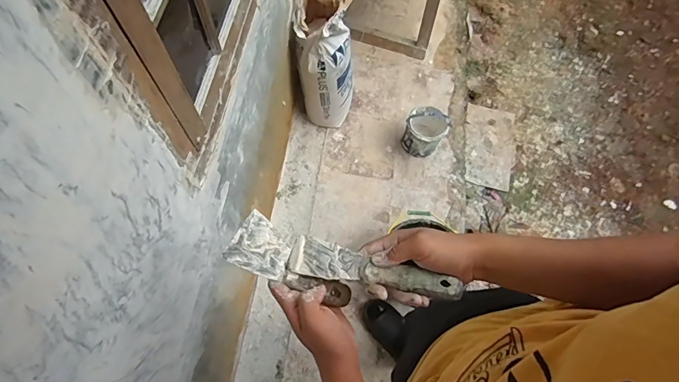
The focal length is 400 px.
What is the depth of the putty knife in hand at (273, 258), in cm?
46.8
